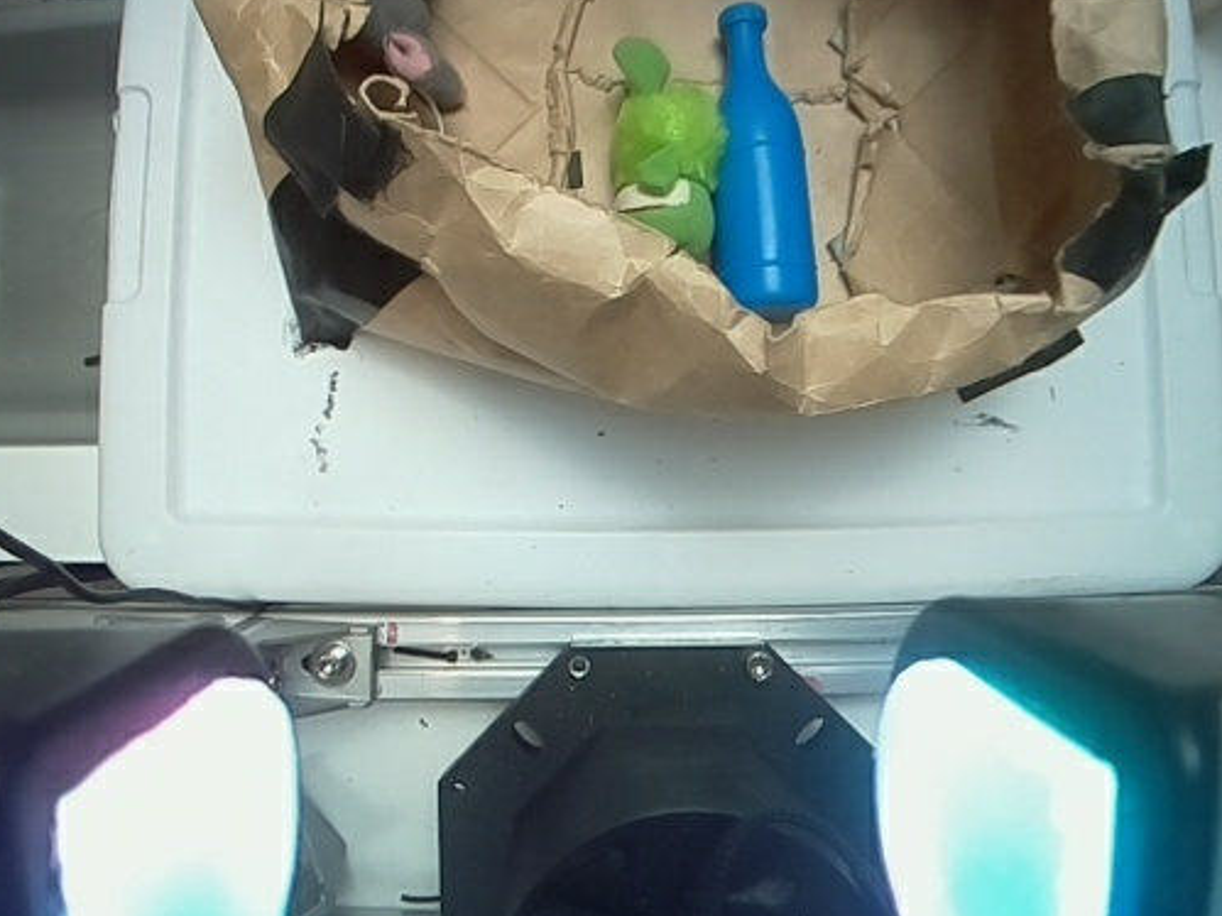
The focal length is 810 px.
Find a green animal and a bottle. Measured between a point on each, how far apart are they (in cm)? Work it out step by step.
Green animal: pixel (667, 148), depth ≈ 25.6 cm
Bottle: pixel (765, 162), depth ≈ 26.8 cm
Difference across the image ≈ 3.4 cm
Depth difference = 26.8 − 25.6 = 1.2 cm
Distance = √(difference across the image² + depth difference²) = √(3.4² + 1.2²) = 3.6 cm
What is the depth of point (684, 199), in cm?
25.7
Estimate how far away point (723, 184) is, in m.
0.272
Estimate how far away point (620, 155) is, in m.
0.267
